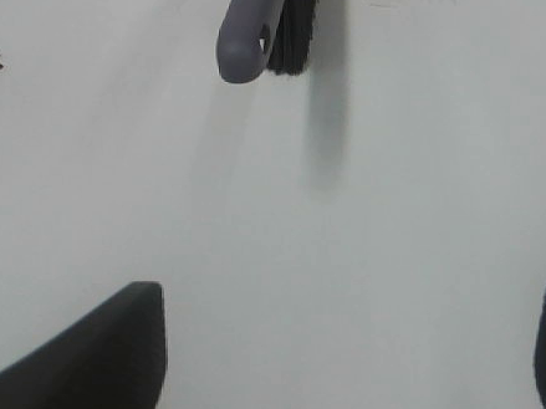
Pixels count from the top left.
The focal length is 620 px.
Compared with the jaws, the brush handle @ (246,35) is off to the left.
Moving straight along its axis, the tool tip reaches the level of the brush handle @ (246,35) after 0.258 metres.
